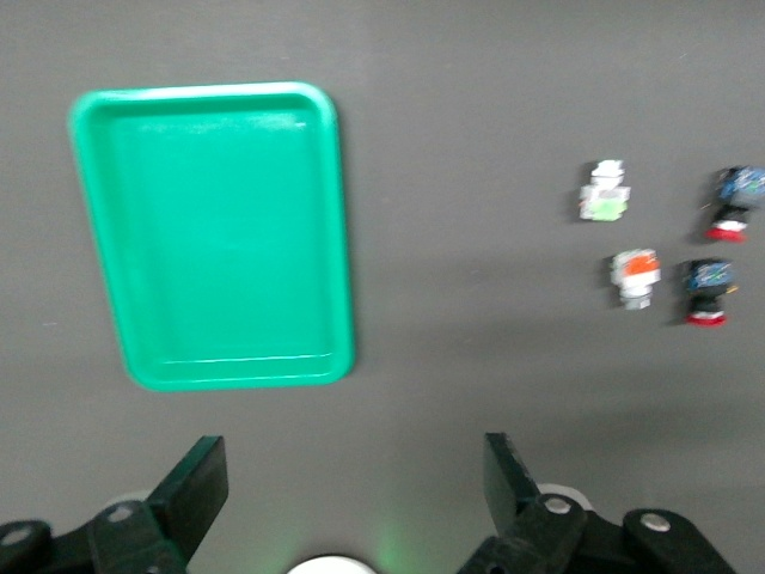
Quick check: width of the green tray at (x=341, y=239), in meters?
0.278
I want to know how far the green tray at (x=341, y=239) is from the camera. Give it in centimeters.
49.7
